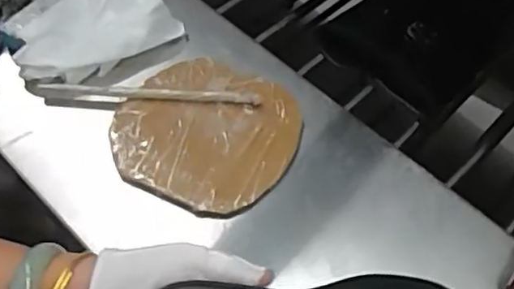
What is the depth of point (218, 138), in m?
0.518
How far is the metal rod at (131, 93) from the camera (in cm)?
53.7
